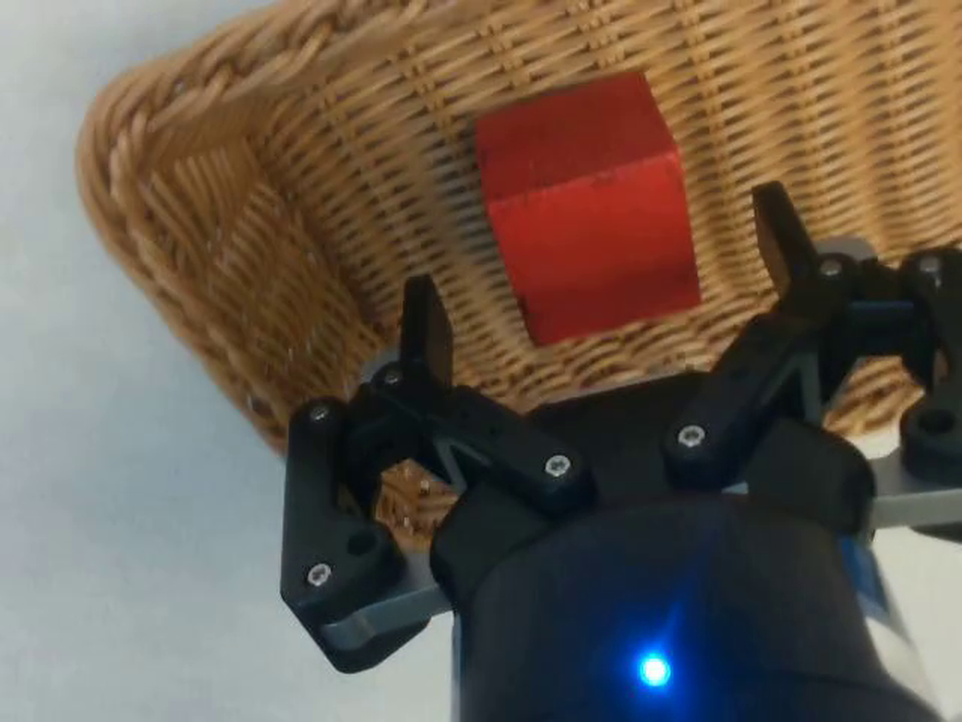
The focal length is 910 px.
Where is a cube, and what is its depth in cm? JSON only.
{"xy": [589, 205], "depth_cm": 22.5}
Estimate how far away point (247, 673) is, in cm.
48.6
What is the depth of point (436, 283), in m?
0.30
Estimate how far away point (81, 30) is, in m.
0.26
